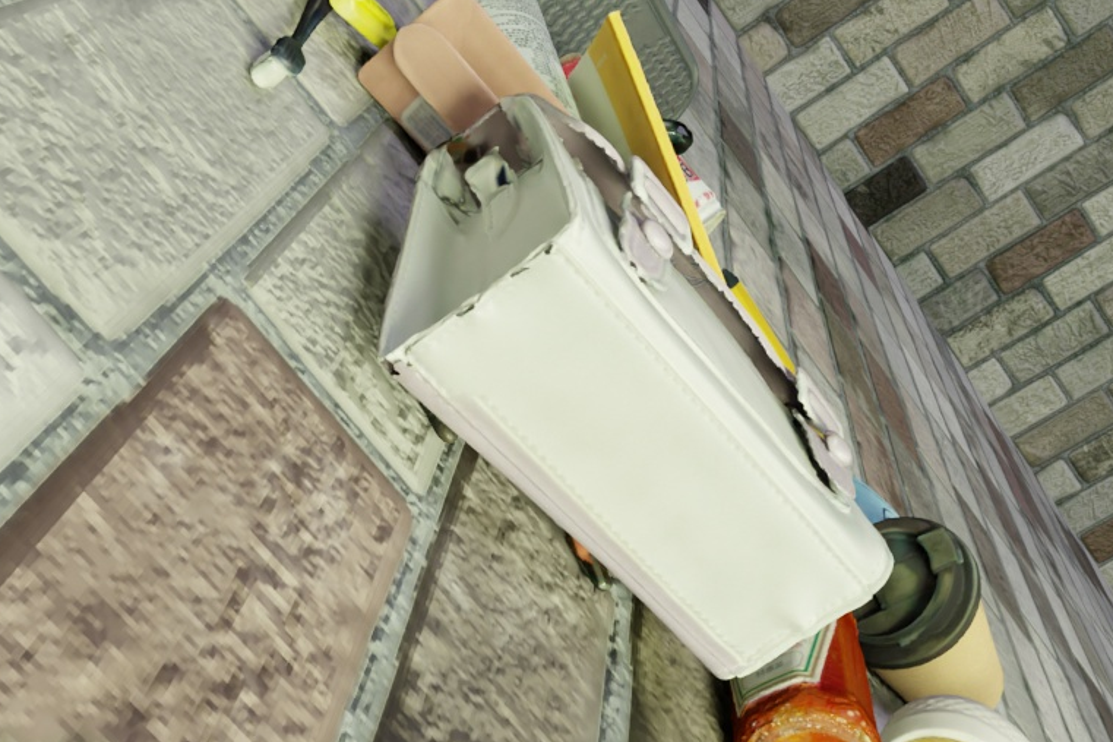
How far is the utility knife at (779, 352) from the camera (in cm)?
104.8
